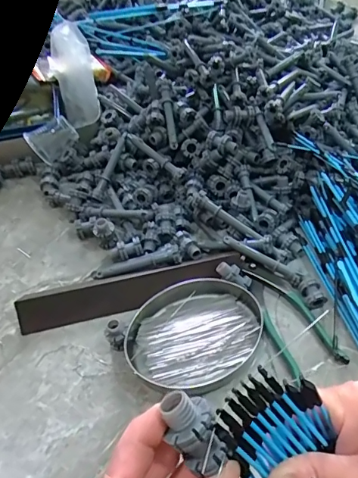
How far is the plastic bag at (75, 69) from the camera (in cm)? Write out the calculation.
Edges: (59, 23), (92, 124)
True size: about 15.2 cm
Apparent size = sqrt((92 - 59)^2 + (124 - 23)^2) = 106 px
Focal length: about 450 px
Depth = focal length * true size / apparent size = 450 * 15.2 / 106 = 64.5 cm
